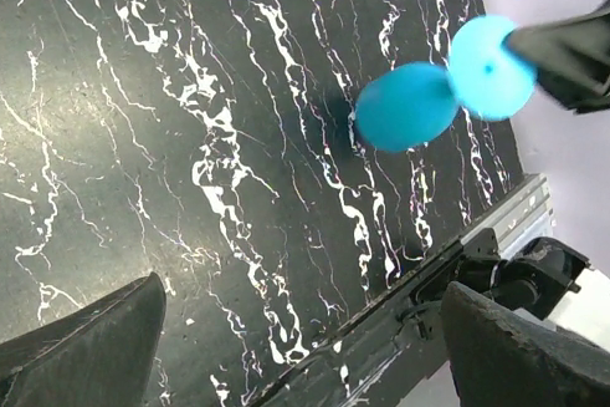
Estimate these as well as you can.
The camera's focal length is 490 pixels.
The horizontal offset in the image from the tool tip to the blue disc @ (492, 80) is 0.139 m right.
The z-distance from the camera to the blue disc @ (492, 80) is 0.361 m.
